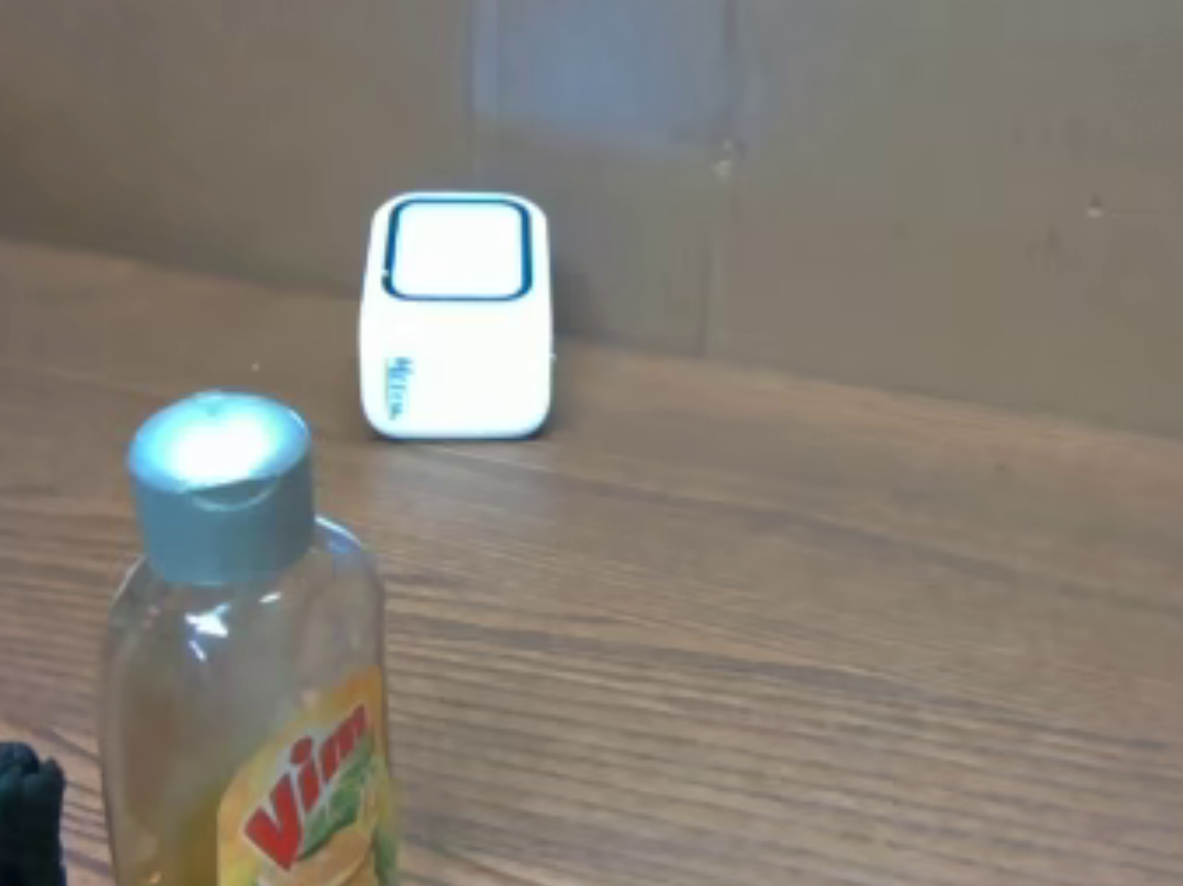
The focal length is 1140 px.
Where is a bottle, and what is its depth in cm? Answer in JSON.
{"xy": [243, 716], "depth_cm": 21.3}
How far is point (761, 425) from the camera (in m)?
0.584
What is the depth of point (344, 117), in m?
0.675
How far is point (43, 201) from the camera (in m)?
0.773
